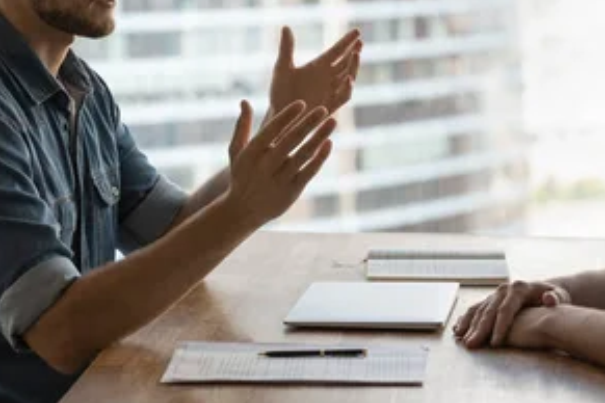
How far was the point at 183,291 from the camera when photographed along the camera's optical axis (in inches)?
82.0

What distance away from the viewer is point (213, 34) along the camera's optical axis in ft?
10.6

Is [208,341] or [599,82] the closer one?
[208,341]

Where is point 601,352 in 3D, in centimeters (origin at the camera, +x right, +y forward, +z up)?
(37, 195, -19)

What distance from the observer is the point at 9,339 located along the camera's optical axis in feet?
6.69

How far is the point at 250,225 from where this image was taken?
2.04 metres

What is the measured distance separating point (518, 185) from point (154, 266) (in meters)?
1.34

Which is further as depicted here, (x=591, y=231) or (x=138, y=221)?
(x=591, y=231)

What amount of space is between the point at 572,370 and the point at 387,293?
446 mm

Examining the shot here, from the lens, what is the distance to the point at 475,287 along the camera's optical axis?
7.97 feet

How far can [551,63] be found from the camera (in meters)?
3.15

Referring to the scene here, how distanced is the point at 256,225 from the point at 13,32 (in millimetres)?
498

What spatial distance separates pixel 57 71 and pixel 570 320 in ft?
2.97

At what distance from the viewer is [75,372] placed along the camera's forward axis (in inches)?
82.8

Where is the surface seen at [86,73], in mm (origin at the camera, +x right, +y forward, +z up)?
(-339, 2504, 201)

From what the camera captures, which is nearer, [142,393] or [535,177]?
[142,393]

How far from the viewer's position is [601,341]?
6.43ft

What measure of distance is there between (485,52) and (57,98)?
1099 millimetres

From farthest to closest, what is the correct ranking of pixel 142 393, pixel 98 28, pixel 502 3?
1. pixel 502 3
2. pixel 98 28
3. pixel 142 393

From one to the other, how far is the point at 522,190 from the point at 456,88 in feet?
0.82

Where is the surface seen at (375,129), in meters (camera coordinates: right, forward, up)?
(0.15, 3.24, 0.15)

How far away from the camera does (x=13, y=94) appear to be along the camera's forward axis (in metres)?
2.24

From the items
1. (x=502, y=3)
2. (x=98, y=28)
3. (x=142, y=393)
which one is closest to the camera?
(x=142, y=393)
